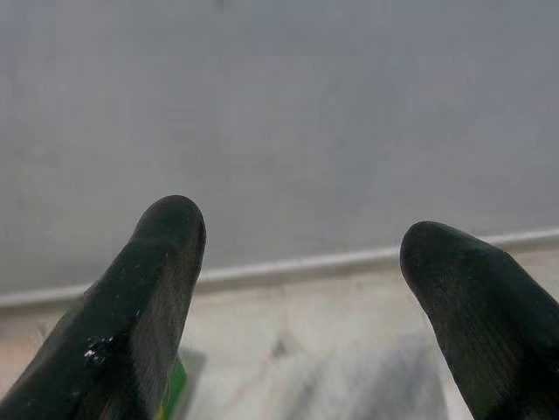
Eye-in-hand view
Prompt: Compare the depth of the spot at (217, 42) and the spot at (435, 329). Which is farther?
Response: spot at (217, 42)

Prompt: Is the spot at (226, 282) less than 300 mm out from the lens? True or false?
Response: False.

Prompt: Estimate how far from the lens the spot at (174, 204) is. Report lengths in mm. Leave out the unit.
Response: 94

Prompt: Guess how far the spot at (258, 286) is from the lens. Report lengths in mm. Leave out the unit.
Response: 865

